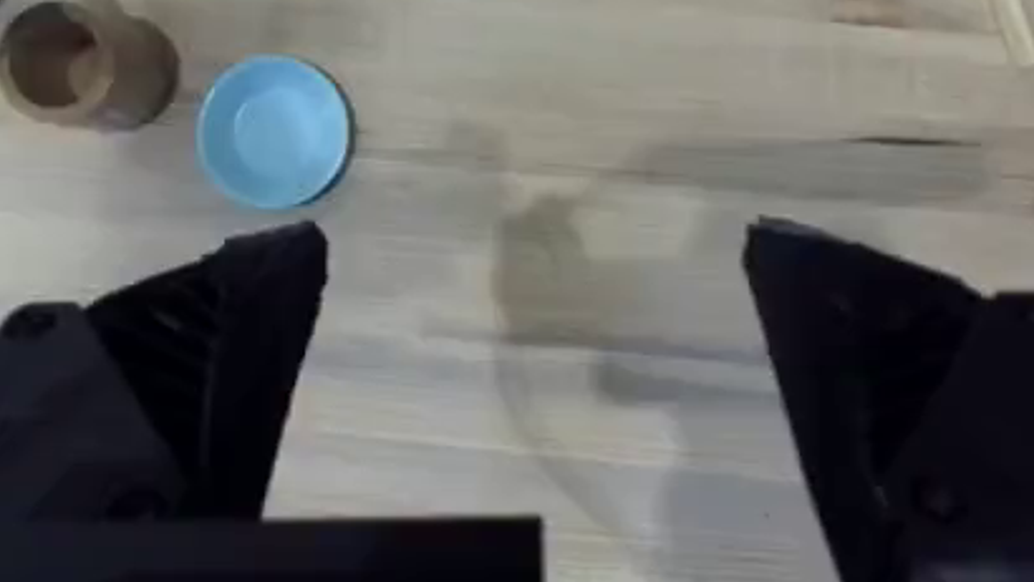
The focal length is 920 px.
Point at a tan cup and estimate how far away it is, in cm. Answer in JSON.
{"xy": [89, 64], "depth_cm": 47.1}
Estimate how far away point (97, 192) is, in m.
0.488
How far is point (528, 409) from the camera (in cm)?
47.9
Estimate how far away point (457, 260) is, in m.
0.481
